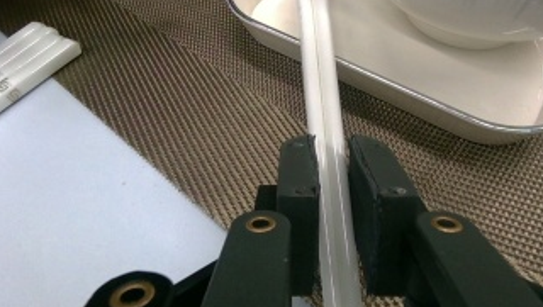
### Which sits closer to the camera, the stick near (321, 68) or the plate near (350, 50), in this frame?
the stick

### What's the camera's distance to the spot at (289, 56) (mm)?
160mm

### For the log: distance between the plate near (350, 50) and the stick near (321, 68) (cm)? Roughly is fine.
6cm

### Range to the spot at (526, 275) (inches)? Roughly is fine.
4in

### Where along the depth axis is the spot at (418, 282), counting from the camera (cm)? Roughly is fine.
7cm

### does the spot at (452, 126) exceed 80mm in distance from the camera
yes

